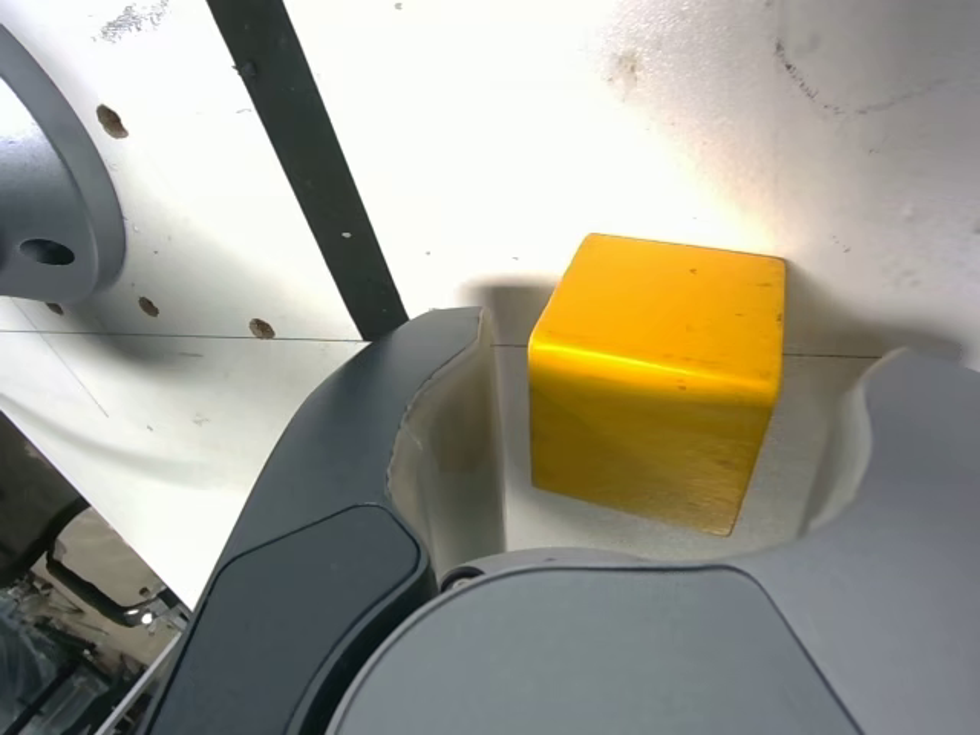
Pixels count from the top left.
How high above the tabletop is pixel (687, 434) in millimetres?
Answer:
42 millimeters
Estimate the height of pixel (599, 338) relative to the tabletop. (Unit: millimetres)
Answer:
36 millimeters
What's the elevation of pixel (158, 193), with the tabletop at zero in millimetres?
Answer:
0 millimeters
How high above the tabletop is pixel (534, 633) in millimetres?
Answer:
91 millimeters
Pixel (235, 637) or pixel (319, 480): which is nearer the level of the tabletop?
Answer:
Pixel (319, 480)
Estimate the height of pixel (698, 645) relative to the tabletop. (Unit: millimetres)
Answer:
88 millimeters
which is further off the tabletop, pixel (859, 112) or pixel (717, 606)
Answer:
Pixel (717, 606)
